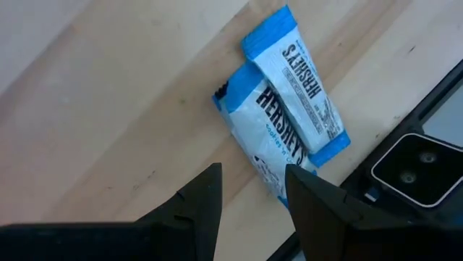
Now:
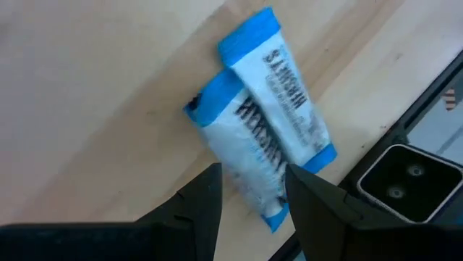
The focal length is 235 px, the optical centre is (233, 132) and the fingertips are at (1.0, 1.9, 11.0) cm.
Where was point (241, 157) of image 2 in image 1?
[261, 141]
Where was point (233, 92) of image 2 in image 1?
[254, 83]
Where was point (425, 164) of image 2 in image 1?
[437, 152]
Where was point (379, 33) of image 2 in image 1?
[390, 29]
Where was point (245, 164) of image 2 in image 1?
[264, 148]
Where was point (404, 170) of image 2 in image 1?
[416, 157]
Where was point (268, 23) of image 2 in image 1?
[285, 21]
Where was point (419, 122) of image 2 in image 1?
[435, 112]
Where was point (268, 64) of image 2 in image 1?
[284, 58]
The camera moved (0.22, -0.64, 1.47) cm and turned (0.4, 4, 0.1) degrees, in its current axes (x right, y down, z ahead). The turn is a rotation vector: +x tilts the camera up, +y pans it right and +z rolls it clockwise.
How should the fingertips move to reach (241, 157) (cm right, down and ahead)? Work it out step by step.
Same point in image 1: (261, 141)
Lens distortion: small
With the camera's turn undone = (261, 141) rotated by (-0.4, -4, -0.1) degrees = (244, 143)
Shift in y = 143 - 157 = -14 px
Pixels from centre = 143 - 132 = 11 px
Depth = (focal length * move down - pixels from centre * move ahead) / shift = (235 * (-0.64) - 11 * 1.47) / (-14) = (-150.4 - 16.17) / (-14) = -166.57 / (-14) = 11.9 cm
Right of the camera = (x - centre x) * depth / focal length = (241 - 233) * 11.9 / 235 = 0.4 cm
Down from the camera = (y - centre y) * depth / focal length = (157 - 132) * 11.9 / 235 = 1.3 cm
From the fingertips = (right, down, depth) - fingertips = (0.4, 1.3, 11.9) - (1.0, 1.9, 11.0) = (-0.6, -0.6, 0.9) cm
Between the fingers? maybe
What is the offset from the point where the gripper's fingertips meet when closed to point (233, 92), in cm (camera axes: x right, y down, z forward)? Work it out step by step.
Same point in image 1: (254, 83)
Lens distortion: small
With the camera's turn undone = (254, 83) rotated by (-0.4, -4, -0.1) degrees = (237, 85)
Shift in y = 85 - 92 = -7 px, too small to triangulate
Depth by eye ≈ 10.5 cm
Right of the camera = (x - centre x) * depth / focal length = (233 - 233) * 10.5 / 235 = 0.0 cm
Down from the camera = (y - centre y) * depth / focal length = (92 - 132) * 10.5 / 235 = -1.8 cm
From the fingertips = (right, down, depth) - fingertips = (0.0, -1.8, 10.5) - (1.0, 1.9, 11.0) = (-1.0, -3.7, -0.5) cm
Between the fingers? no
